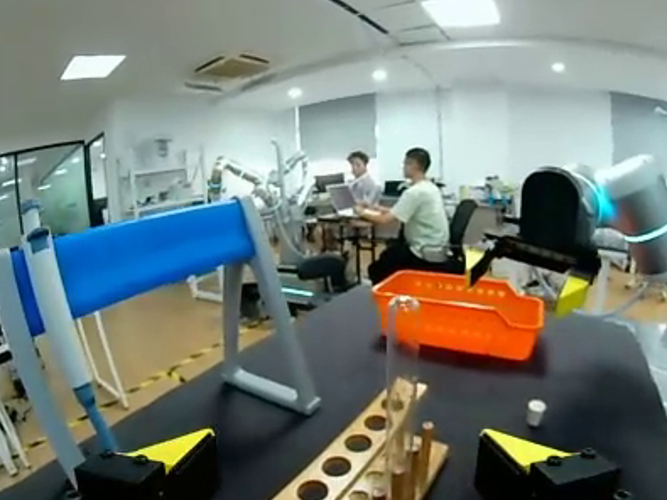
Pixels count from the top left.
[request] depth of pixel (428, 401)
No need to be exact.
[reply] It's roughly 0.43 m from the lens.
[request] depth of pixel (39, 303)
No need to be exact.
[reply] It's roughly 0.19 m from the lens.
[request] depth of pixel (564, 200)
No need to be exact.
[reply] It's roughly 0.31 m from the lens.
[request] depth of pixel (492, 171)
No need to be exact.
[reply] It's roughly 4.78 m from the lens.
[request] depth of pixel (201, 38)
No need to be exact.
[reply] It's roughly 2.90 m from the lens.
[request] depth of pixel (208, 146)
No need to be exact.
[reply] It's roughly 5.15 m from the lens.
